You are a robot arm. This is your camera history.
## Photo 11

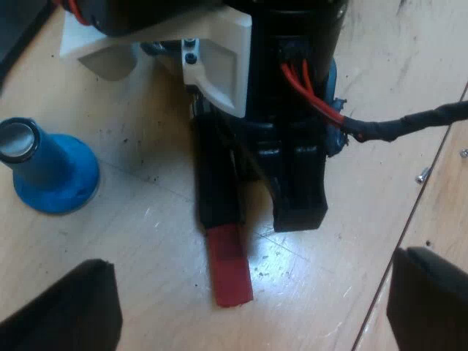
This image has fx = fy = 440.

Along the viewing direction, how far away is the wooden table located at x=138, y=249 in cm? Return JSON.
{"result_cm": 27.8}
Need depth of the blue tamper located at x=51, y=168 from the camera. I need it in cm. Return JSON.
{"result_cm": 24.0}
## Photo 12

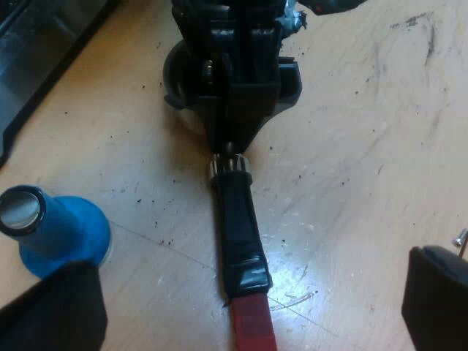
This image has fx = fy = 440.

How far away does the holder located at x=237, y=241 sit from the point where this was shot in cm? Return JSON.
{"result_cm": 24.9}
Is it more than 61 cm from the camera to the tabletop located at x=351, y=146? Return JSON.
{"result": false}
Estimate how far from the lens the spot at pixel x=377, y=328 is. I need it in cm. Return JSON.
{"result_cm": 26.0}
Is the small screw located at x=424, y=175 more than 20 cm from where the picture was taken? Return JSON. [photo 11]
{"result": true}
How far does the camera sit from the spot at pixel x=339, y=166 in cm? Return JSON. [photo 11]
{"result_cm": 30.2}
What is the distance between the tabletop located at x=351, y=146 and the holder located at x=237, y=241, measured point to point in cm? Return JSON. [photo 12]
{"result_cm": 10.6}
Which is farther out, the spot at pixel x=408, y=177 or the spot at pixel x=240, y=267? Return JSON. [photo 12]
{"result": "spot at pixel x=408, y=177"}
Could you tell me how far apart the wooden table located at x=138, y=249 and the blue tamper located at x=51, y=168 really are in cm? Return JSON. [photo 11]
{"result_cm": 7.3}
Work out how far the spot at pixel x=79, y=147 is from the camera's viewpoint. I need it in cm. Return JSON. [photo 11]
{"result_cm": 27.6}
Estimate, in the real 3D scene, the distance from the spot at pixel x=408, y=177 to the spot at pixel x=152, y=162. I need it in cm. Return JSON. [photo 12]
{"result_cm": 16.6}
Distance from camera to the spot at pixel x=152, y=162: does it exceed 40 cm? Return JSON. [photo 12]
{"result": false}
